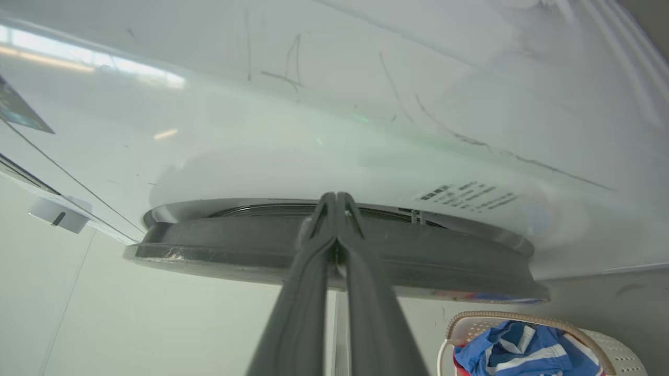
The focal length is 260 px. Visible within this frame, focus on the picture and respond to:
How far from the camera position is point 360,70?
0.101 meters

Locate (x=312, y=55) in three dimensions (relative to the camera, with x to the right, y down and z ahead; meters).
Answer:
(-0.007, -0.048, 0.095)

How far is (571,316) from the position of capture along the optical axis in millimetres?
450

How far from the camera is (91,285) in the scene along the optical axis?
868 millimetres

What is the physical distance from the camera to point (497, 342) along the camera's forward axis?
17.39 inches

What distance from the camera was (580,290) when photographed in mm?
454

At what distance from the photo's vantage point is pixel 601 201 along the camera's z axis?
0.138 metres

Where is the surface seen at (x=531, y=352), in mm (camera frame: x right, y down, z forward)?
(339, 285, 420)

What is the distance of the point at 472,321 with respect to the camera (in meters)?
0.505

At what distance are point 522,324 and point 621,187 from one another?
44.7 centimetres

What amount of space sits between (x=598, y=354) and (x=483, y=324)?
19.2 cm

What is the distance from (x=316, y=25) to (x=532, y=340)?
1.942ft

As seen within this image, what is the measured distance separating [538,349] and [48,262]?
1.459m

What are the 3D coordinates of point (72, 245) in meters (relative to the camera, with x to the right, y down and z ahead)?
(-0.982, 0.227, 0.938)

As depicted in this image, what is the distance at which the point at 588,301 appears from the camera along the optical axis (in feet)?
1.445

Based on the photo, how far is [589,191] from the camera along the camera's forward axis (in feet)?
0.442
